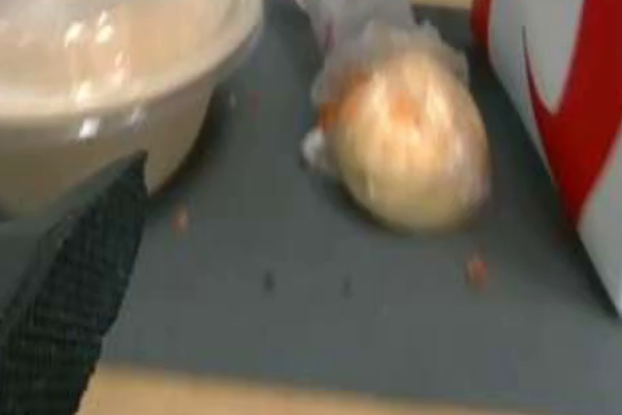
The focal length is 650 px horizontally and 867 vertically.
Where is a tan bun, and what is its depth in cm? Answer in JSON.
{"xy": [409, 139], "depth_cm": 30.4}
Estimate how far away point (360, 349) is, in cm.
24.5
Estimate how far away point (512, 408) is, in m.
0.23
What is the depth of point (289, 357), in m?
0.24
